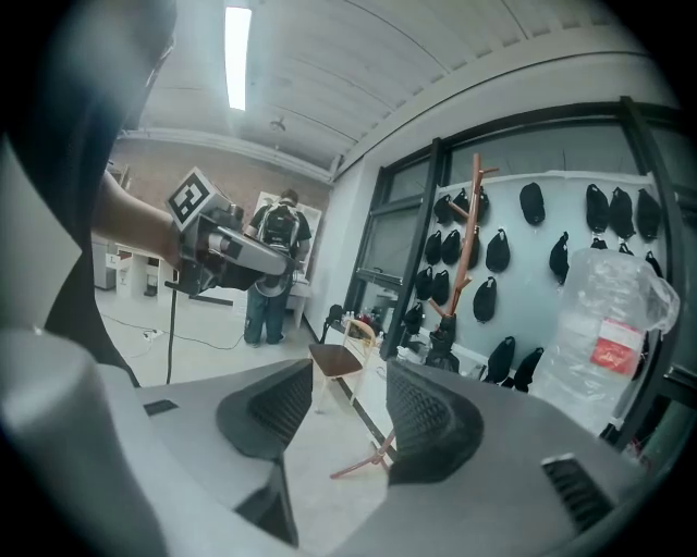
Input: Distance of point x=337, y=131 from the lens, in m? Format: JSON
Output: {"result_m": 1.917}
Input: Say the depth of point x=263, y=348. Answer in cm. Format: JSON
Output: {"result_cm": 165.5}
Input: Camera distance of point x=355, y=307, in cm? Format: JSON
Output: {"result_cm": 227.9}
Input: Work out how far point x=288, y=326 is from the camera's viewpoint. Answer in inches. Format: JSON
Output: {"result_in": 93.7}
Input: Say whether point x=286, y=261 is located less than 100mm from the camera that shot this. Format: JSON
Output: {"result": false}
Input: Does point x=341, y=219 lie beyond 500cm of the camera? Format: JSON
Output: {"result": false}
